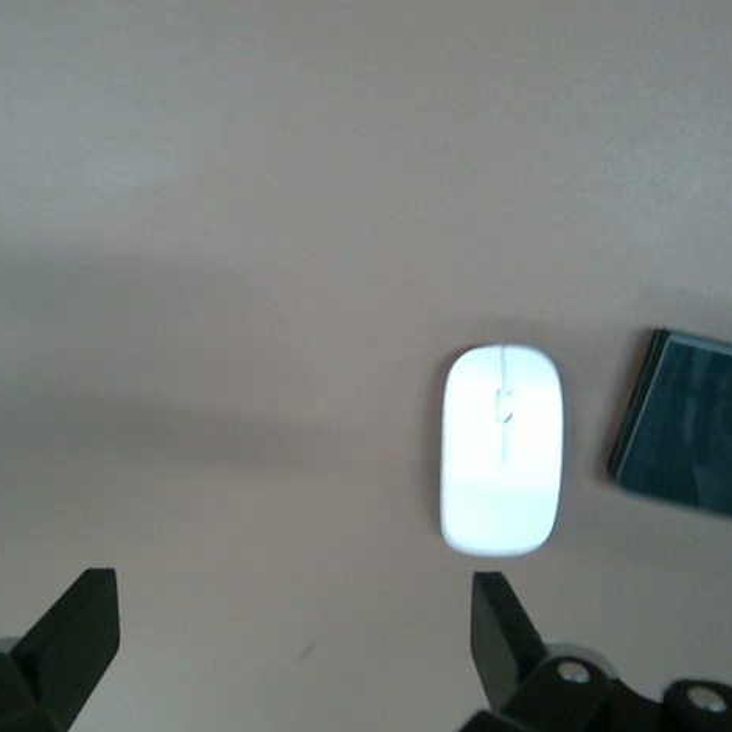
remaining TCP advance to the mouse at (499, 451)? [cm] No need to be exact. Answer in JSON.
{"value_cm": 13}
